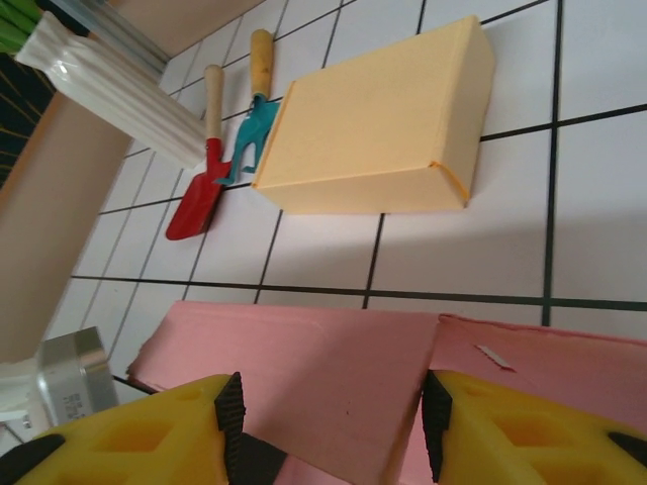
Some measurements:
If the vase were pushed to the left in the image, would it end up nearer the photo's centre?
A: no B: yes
A
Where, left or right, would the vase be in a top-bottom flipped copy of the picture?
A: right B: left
B
